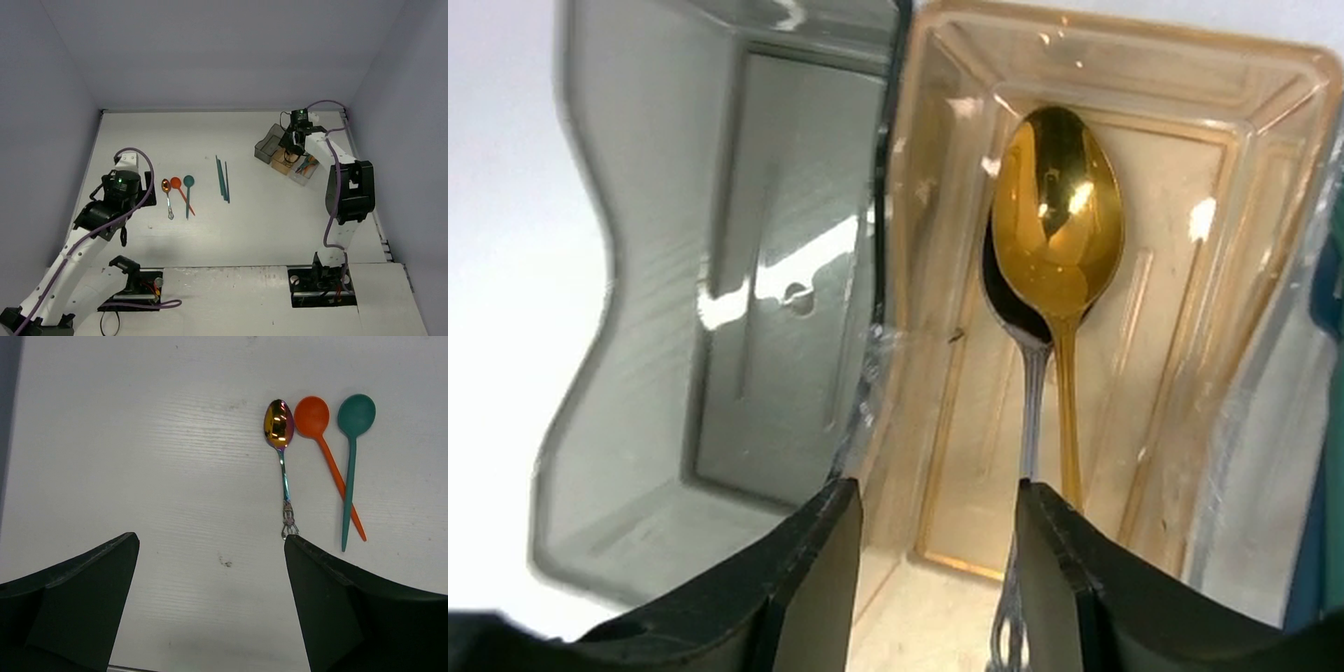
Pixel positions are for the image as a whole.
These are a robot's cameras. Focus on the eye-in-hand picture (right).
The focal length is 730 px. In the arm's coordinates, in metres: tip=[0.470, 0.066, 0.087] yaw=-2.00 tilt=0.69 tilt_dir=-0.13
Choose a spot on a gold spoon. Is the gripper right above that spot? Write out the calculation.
Gold spoon: at (1058, 203)
Where the gripper would land: (998, 415)
Offset right in the picture ≈ 0.019 m
Offset up in the picture ≈ 0.060 m
Picture right, in the arm's axes = (cos(yaw), sin(yaw)) = (cos(-2.00), sin(-2.00)) = (-0.416, -0.909)
Picture up, in the arm's axes = (-sin(yaw), cos(yaw)) = (0.909, -0.416)
Move = offset right * picture right + offset up * picture up = 0.019 * (-0.416, -0.909) + 0.060 * (0.909, -0.416) = (0.047, -0.042) m
New position = tip + move = (0.470, 0.066) + (0.047, -0.042) = (0.517, 0.024) m
Length of the move = sqrt(0.047^2 + (-0.042)^2) = 0.063 m
Lined up (within 0.02 m)? 0.063 >= 0.02, so no
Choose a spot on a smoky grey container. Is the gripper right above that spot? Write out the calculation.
Smoky grey container: at (626, 324)
Where the gripper would land: (998, 415)
Offset right in the picture ≈ -0.099 m
Offset up in the picture ≈ 0.029 m
Picture right, in the arm's axes = (cos(yaw), sin(yaw)) = (cos(-2.00), sin(-2.00)) = (-0.416, -0.909)
Picture up, in the arm's axes = (-sin(yaw), cos(yaw)) = (0.909, -0.416)
Move = offset right * picture right + offset up * picture up = -0.099 * (-0.416, -0.909) + 0.029 * (0.909, -0.416) = (0.068, 0.078) m
New position = tip + move = (0.470, 0.066) + (0.068, 0.078) = (0.538, 0.144) m
Length of the move = sqrt(0.068^2 + 0.078^2) = 0.103 m
Lined up (within 0.02 m)? 0.103 >= 0.02, so no
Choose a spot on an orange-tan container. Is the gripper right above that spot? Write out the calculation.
Orange-tan container: at (1183, 342)
Where the gripper would land: (998, 415)
Offset right in the picture ≈ 0.052 m
Offset up in the picture ≈ 0.024 m
Picture right, in the arm's axes = (cos(yaw), sin(yaw)) = (cos(-2.00), sin(-2.00)) = (-0.416, -0.909)
Picture up, in the arm's axes = (-sin(yaw), cos(yaw)) = (0.909, -0.416)
Move = offset right * picture right + offset up * picture up = 0.052 * (-0.416, -0.909) + 0.024 * (0.909, -0.416) = (0.000, -0.057) m
New position = tip + move = (0.470, 0.066) + (0.000, -0.057) = (0.470, 0.009) m
Length of the move = sqrt(0.000^2 + (-0.057)^2) = 0.057 m
Lined up (within 0.02 m)? 0.057 >= 0.02, so no
